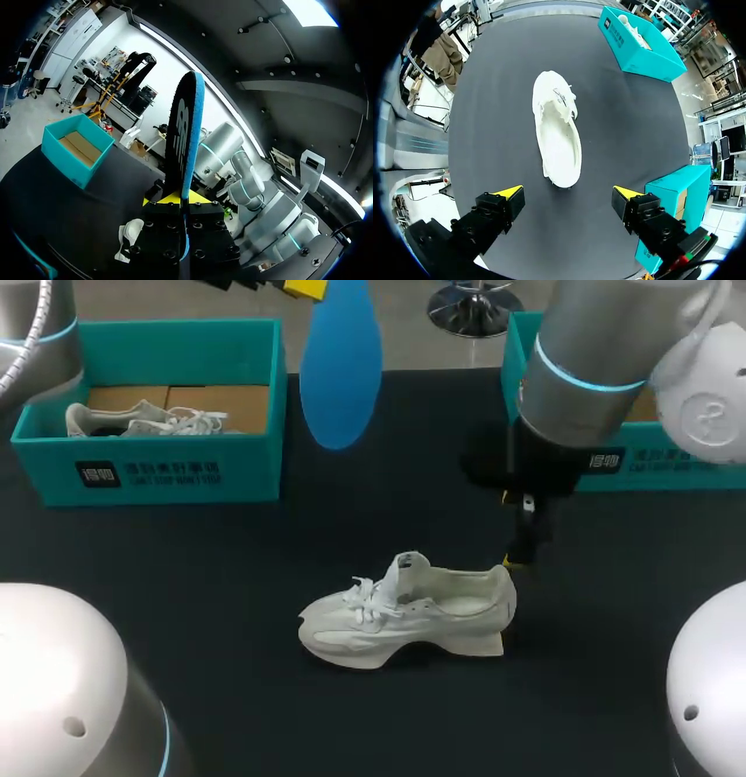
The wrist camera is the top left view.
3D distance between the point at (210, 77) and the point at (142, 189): 2.87 metres
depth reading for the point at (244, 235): 0.59 metres
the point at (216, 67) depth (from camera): 2.62 metres
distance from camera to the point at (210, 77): 2.68 metres
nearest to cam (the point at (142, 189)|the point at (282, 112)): the point at (142, 189)
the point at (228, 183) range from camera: 2.63 metres
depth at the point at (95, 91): 2.42 metres
